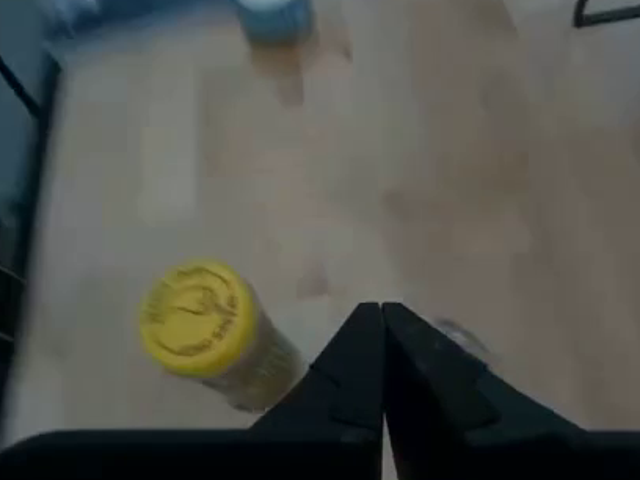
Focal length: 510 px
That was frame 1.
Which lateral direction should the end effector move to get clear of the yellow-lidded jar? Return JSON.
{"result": "right"}

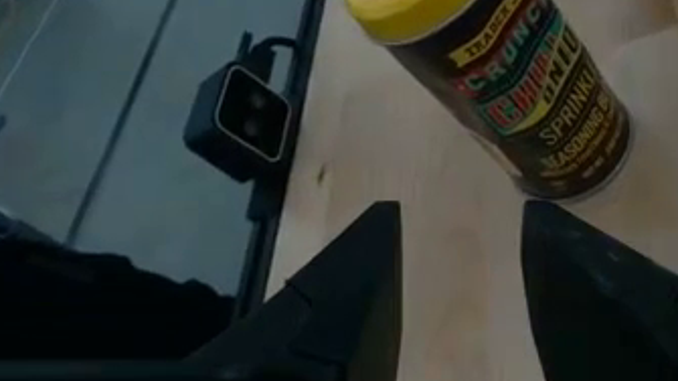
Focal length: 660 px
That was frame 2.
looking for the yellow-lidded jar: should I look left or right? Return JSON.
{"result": "right"}

